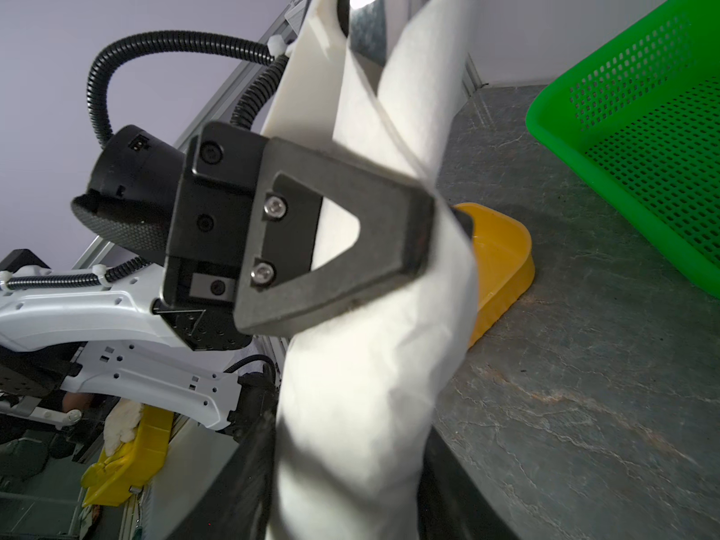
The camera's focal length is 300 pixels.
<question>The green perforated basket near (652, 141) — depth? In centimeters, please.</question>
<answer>Estimated at 41.2 centimeters.</answer>
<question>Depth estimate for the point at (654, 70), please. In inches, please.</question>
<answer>It's roughly 16.4 inches from the lens.</answer>
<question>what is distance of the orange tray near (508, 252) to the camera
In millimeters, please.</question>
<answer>It's 451 millimeters away.</answer>
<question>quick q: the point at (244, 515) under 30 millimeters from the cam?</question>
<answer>No.</answer>
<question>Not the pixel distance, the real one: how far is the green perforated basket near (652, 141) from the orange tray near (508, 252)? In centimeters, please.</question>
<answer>About 21.5 centimeters, straight-line.</answer>
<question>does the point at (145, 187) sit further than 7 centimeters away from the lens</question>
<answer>Yes.</answer>
